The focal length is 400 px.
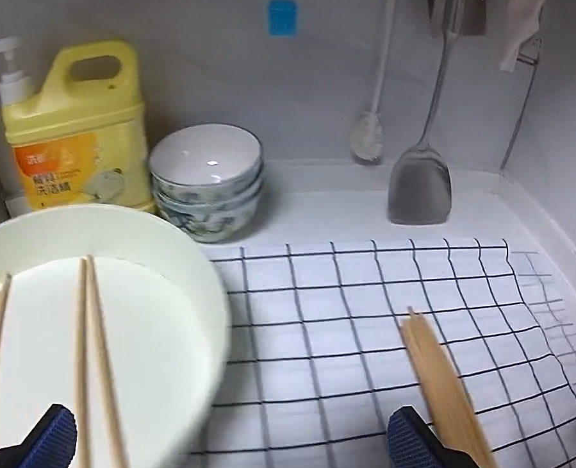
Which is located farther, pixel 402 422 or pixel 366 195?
pixel 366 195

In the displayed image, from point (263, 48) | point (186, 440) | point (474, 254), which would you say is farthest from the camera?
point (474, 254)

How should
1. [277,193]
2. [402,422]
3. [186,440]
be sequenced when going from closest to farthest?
[402,422] → [186,440] → [277,193]

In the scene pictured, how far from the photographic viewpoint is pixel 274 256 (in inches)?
15.80

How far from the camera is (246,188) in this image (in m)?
0.38

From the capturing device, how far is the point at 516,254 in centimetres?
46.1

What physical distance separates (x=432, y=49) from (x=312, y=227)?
0.28 metres

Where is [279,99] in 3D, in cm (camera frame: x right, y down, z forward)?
(-0.7, -16.1, 45.1)

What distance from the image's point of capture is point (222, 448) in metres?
0.25

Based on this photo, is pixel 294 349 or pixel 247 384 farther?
pixel 294 349

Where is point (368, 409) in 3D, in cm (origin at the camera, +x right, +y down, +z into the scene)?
(6.9, 13.9, 29.3)

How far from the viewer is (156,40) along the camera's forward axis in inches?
14.52

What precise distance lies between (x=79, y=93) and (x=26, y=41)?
11.8 centimetres

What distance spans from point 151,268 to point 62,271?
9.3 cm

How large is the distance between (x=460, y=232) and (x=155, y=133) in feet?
1.35

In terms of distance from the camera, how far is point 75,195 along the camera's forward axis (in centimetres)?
35.6

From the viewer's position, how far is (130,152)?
1.179 feet

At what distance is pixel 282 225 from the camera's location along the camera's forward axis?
18.51 inches

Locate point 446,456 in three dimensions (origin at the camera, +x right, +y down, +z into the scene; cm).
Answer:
(4.0, 5.1, 7.8)

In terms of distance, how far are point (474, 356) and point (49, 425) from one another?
37.1 centimetres

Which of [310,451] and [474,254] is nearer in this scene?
[310,451]

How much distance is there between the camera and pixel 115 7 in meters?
0.33

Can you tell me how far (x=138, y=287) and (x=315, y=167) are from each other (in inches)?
11.11
